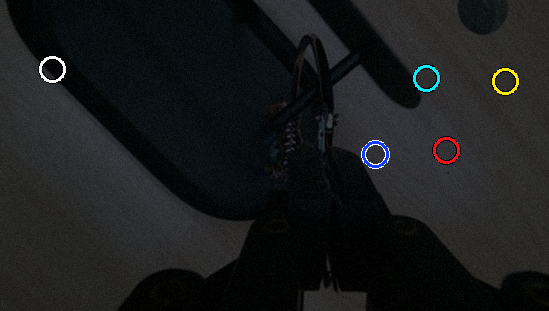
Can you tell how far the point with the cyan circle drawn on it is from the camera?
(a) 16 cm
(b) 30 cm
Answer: b
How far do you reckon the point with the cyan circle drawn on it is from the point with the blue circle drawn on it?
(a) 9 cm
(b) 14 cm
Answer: a
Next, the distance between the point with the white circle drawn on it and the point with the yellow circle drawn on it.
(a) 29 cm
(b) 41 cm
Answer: b
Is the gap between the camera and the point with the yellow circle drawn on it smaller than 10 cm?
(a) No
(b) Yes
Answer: a
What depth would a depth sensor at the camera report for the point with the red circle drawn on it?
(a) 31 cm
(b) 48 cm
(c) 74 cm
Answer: a
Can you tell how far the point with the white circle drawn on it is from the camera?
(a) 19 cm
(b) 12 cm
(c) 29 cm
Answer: c
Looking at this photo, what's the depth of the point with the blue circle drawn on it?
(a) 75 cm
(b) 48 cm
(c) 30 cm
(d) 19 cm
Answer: c
